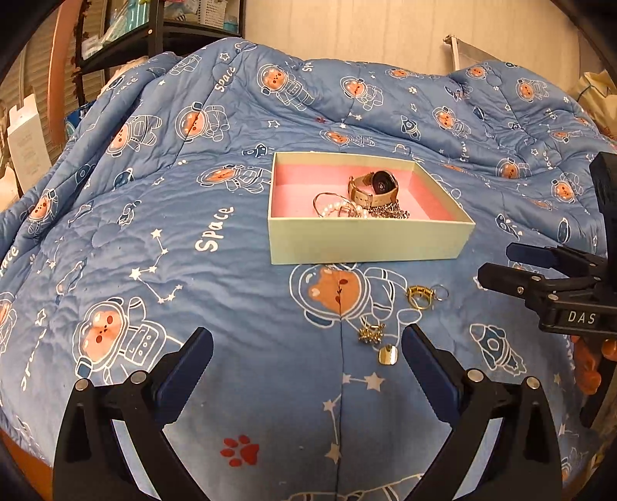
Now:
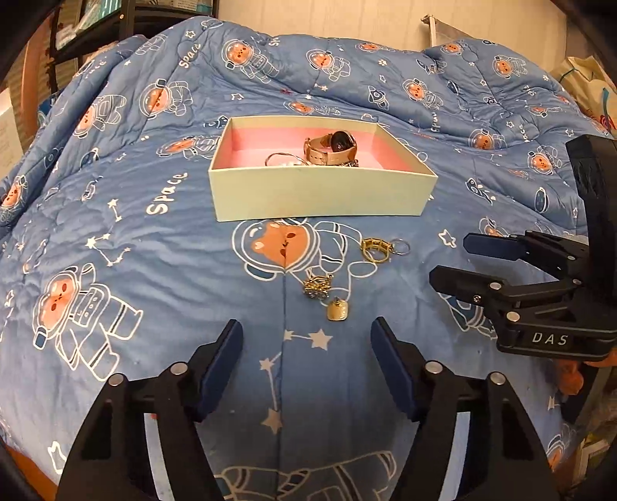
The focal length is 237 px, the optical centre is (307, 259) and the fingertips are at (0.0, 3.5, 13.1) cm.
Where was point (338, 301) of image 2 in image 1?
[388, 347]
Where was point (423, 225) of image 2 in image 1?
[459, 268]
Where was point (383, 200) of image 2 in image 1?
[426, 247]
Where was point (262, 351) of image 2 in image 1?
[324, 393]
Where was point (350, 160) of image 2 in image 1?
[392, 201]
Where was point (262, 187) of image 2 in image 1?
[318, 236]
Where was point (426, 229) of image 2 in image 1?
[462, 272]
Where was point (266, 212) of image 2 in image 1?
[318, 258]
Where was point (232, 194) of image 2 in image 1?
[290, 242]
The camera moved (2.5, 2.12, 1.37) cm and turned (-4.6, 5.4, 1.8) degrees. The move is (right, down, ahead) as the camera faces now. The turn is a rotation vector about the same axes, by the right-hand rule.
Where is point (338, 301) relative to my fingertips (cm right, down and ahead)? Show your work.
Same point in image 1: (388, 347)
Lens distortion: too large to triangulate
Depth ≈ 14.3 cm
Right of the camera = (x - centre x) * depth / focal length = (338 - 307) * 14.3 / 237 = 1.9 cm
Down from the camera = (y - centre y) * depth / focal length = (301 - 259) * 14.3 / 237 = 2.5 cm
From the fingertips = (right, down, depth) - fingertips = (1.9, 2.5, 14.3) - (0.0, 3.5, 13.1) = (1.9, -1.0, 1.2) cm
Between the fingers? maybe
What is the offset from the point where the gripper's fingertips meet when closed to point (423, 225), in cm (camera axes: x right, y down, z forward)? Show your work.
Same point in image 1: (459, 268)
Lens distortion: too large to triangulate
Depth ≈ 21.1 cm
Right of the camera ≈ 11.3 cm
Down from the camera ≈ -3.4 cm
From the fingertips = (right, down, depth) - fingertips = (11.3, -3.4, 21.1) - (0.0, 3.5, 13.1) = (11.3, -6.9, 8.0) cm
Between the fingers? no
